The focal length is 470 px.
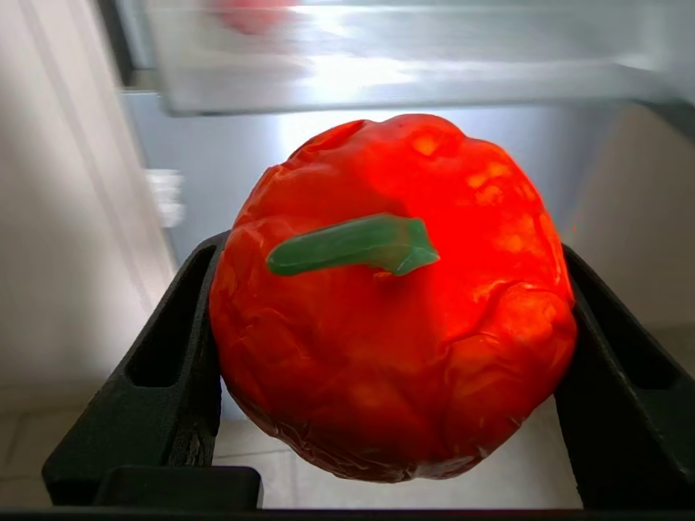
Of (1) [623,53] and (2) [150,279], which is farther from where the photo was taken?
(2) [150,279]

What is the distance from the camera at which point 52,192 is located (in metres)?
0.677

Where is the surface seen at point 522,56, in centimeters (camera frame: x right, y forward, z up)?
(16.0, 43.0, 18.7)

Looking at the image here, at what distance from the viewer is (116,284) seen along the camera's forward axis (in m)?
0.820

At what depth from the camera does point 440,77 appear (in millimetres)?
426

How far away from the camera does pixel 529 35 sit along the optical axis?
428mm

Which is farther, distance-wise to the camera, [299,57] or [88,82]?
[88,82]

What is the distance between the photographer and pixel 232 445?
1.019m

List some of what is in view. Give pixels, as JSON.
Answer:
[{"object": "red pepper", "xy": [400, 304]}]

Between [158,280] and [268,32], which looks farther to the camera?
[158,280]

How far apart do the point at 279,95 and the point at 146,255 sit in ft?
1.616

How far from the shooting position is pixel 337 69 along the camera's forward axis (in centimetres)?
40.6

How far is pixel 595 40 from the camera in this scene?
41.3 cm

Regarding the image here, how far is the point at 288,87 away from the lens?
40.1cm

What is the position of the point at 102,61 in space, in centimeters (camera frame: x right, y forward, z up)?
(-30.1, 56.9, 24.4)

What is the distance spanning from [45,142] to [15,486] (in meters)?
0.749

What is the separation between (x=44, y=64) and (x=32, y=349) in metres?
0.590

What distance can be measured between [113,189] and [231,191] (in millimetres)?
204
